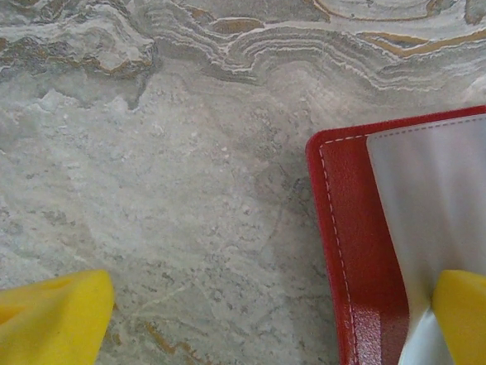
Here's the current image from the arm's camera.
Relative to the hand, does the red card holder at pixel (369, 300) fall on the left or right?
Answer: The answer is right.
